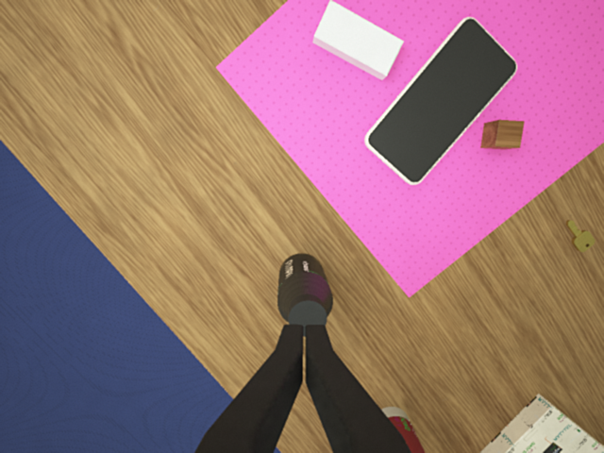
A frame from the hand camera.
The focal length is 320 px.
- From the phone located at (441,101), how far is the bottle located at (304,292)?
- 0.229 m
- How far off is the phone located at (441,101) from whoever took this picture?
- 0.319 m
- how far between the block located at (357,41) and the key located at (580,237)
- 0.320 m
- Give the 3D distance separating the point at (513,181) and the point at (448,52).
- 0.151 m
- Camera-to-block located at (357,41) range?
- 0.297 m
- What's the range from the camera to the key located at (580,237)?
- 0.357 m
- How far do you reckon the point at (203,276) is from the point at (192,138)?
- 0.144 m
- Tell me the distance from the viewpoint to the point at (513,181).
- 0.346 m
